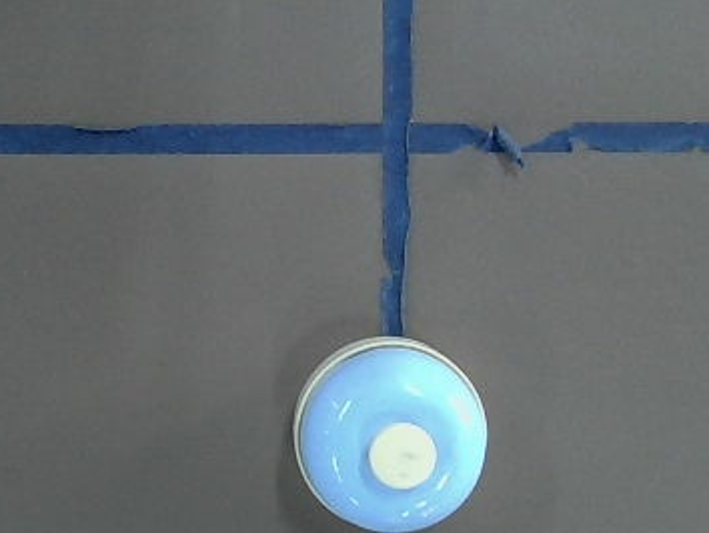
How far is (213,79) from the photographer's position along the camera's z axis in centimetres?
31.7

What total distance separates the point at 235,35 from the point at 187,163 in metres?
0.046

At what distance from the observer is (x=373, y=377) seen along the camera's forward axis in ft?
0.951

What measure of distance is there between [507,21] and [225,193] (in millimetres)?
111

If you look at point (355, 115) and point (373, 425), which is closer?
point (373, 425)

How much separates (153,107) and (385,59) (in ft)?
0.263

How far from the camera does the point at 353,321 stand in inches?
12.64

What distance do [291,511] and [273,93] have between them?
0.475 feet

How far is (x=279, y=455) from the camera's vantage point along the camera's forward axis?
0.319 m

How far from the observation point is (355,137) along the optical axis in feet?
1.053

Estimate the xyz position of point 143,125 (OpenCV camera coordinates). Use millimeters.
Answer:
(-72, -48, 316)

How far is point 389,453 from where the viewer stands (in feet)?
0.912

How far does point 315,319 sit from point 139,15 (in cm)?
11.9

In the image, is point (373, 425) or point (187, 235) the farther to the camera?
point (187, 235)

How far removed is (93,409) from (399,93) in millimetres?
151

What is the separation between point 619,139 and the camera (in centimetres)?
32.7

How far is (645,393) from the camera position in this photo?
0.328 meters

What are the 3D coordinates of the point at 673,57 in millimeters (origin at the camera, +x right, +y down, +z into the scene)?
(106, -69, 329)

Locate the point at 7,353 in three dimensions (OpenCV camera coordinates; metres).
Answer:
(-0.121, 0.030, 0.312)

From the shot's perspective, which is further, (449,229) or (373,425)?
(449,229)

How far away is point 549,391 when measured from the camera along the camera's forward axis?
32.6 centimetres
